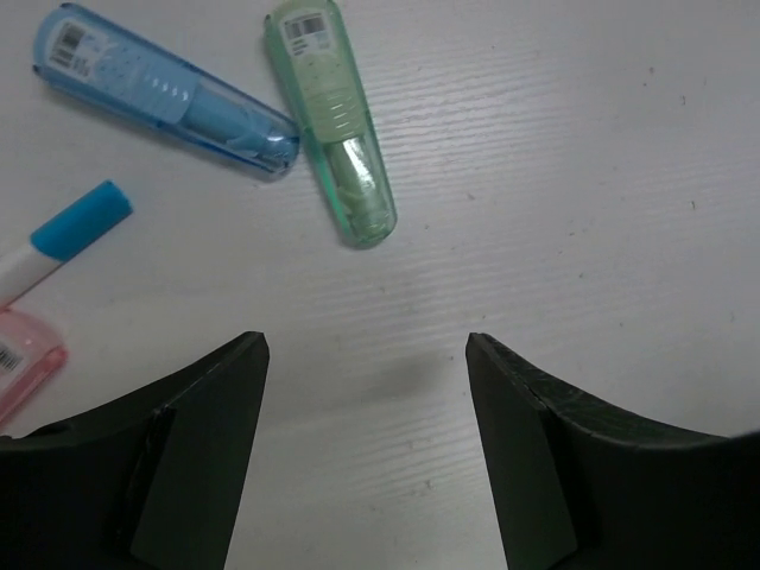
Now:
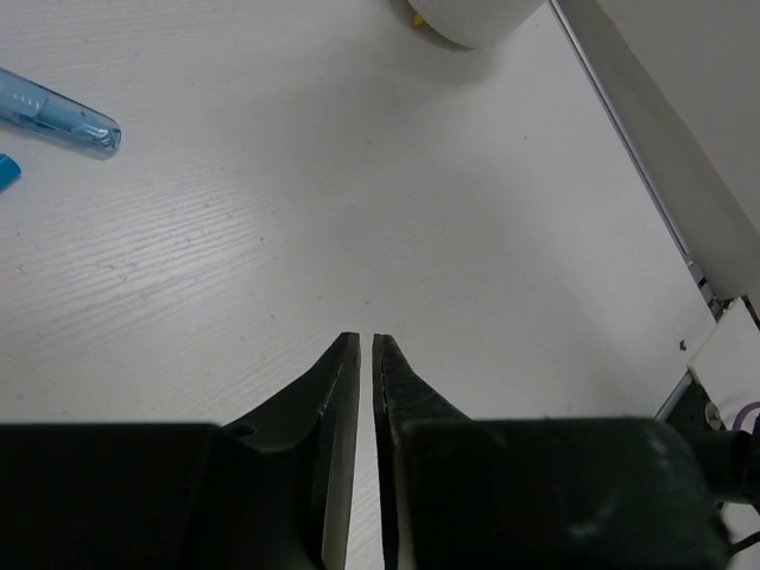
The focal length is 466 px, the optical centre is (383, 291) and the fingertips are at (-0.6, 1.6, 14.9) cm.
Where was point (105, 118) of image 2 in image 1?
[277, 118]
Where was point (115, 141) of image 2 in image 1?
[289, 157]
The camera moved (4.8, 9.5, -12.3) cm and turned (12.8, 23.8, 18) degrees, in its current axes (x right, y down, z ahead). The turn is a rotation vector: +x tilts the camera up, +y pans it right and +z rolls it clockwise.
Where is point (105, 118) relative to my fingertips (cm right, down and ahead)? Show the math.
Same point in image 1: (277, 118)
Lens distortion: small
With the camera's turn undone = (277, 118) rotated by (-12.8, -23.8, -18) degrees = (8, 285)
Shift in y = 285 - 118 = 167 px
Pixels from centre = 285 - 291 = -6 px
Depth = (focal length * move down - pixels from centre * move ahead) / shift = (466 * 9.5 - (-6) * (-12.3)) / 167 = (4427 - 73.8) / 167 = 4353.2 / 167 = 26.1 cm
Right of the camera ≈ -15.8 cm
Down from the camera ≈ -9.9 cm
From the fingertips = (right, down, depth) - fingertips = (-15.8, -9.9, 26.1) - (-0.6, 1.6, 14.9) = (-15.2, -11.5, 11.2) cm
Between the fingers? no
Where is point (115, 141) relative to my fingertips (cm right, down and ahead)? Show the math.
Same point in image 1: (289, 157)
Lens distortion: small
With the camera's turn undone = (289, 157) rotated by (-12.8, -23.8, -18) degrees = (35, 324)
Shift in y = 324 - 141 = 183 px
Pixels from centre = 324 - 291 = 33 px
Depth = (focal length * move down - pixels from centre * move ahead) / shift = (466 * 9.5 - 33 * (-12.3)) / 183 = (4427 - (-405.9)) / 183 = 4832.9 / 183 = 26.4 cm
Right of the camera ≈ -15.4 cm
Down from the camera ≈ -8.6 cm
From the fingertips = (right, down, depth) - fingertips = (-15.4, -8.6, 26.4) - (-0.6, 1.6, 14.9) = (-14.8, -10.2, 11.5) cm
Between the fingers? no
